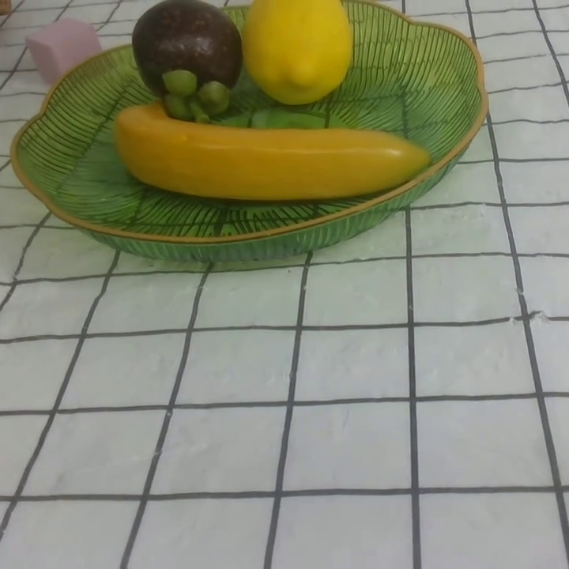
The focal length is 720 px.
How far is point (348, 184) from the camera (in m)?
0.353
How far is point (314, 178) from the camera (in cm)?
35.0
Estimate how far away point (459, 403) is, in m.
0.269
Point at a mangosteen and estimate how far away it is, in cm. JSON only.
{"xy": [187, 40], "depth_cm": 41.0}
